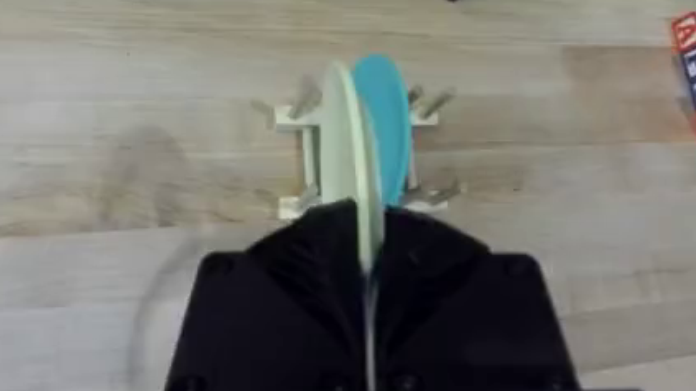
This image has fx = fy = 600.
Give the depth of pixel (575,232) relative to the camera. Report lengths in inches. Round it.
~19 in
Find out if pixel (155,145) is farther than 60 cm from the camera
No
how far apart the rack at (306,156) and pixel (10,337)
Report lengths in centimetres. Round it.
~22 cm
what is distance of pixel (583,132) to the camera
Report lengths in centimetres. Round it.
~51 cm
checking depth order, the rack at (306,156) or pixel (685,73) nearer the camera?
The rack at (306,156)
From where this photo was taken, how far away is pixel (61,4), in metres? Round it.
~0.42 m
